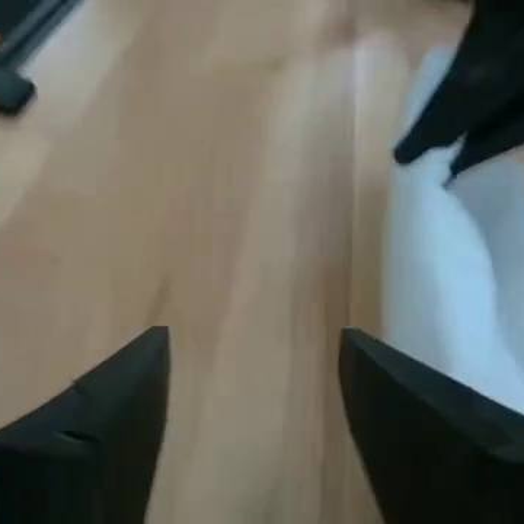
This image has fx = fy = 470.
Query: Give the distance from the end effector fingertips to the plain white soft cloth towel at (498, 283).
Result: Approximately 13.3 centimeters.
